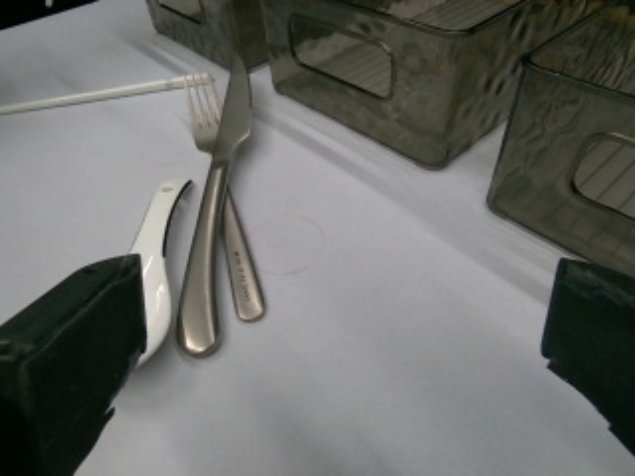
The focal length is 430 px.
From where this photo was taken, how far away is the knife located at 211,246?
Somewhere near 0.206 m.
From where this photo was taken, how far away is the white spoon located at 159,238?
Somewhere near 0.204 m.
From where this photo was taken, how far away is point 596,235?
Somewhere near 0.183 m.
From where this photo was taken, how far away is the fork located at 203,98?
Somewhere near 0.318 m.
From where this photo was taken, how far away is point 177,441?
Somewhere near 0.152 m.
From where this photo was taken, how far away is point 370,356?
Somewhere near 0.169 m.
